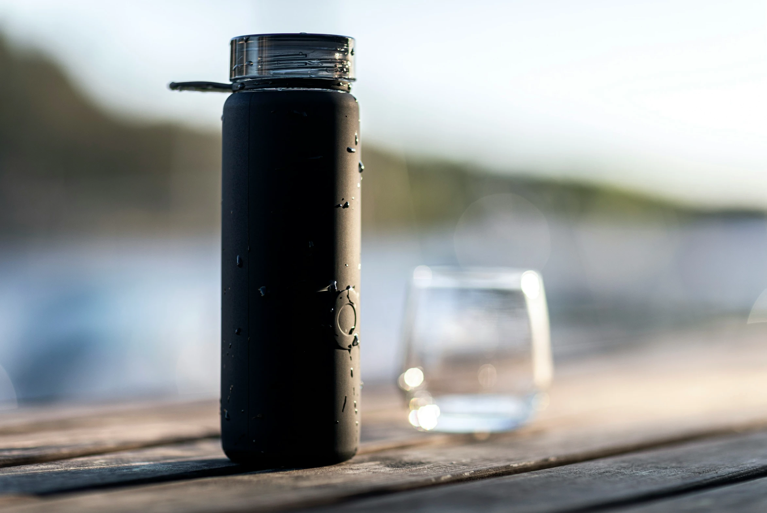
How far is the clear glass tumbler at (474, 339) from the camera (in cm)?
110.2
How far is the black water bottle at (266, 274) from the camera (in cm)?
92.0
